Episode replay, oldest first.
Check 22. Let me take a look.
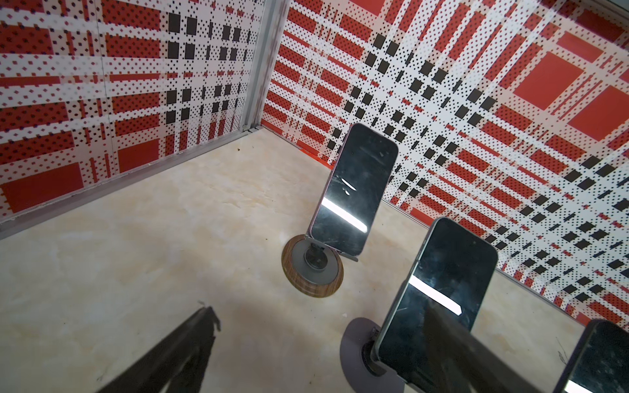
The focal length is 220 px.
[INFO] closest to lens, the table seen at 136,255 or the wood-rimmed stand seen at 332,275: The table
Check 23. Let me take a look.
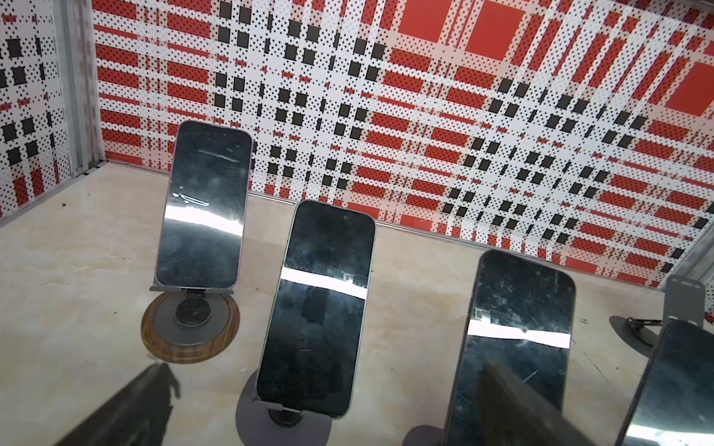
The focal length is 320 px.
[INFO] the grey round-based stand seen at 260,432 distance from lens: 10.6 in
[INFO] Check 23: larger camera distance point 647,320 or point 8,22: Point 647,320
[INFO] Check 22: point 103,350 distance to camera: 6.9 in
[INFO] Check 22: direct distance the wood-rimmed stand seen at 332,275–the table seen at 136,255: 9.1 in
